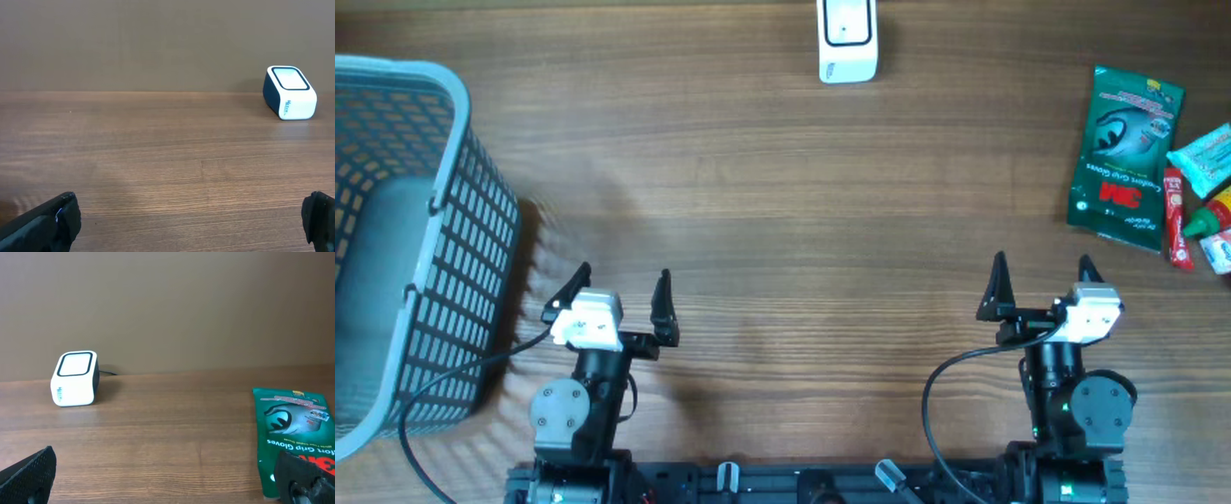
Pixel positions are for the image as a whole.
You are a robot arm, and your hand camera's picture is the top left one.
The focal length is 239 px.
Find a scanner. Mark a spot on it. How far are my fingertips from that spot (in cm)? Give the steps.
Where the fingertips would meet: at (192, 204), depth ≈ 9.5 cm
Scanner: at (290, 92), depth ≈ 51.1 cm
Ahead = object depth − fingertip depth = 51.1 − 9.5 = 41.6 cm
Right of the fingertips ≈ 20.7 cm
Down from the fingertips ≈ -9.4 cm
Total distance = √(ahead² + right² + down²) = √(41.6² + 20.7² + (-9.4)²) = 47.4 cm
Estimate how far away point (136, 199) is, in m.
0.312
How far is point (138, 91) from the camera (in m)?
0.613
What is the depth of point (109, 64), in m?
0.573
